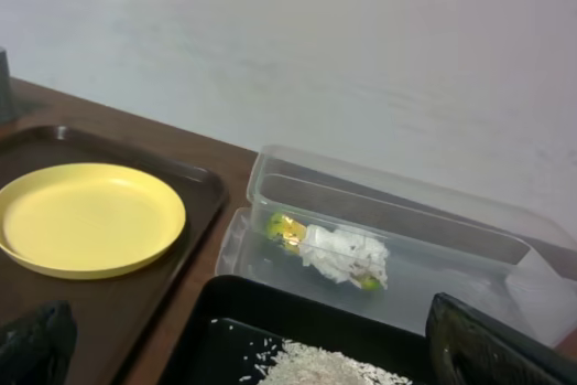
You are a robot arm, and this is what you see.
Would you need to slide right to line up with the pale yellow plate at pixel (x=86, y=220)?
Answer: No.
How far does the hand need to go straight ahead to be even with the pale yellow plate (inches)?
Answer: 10.1
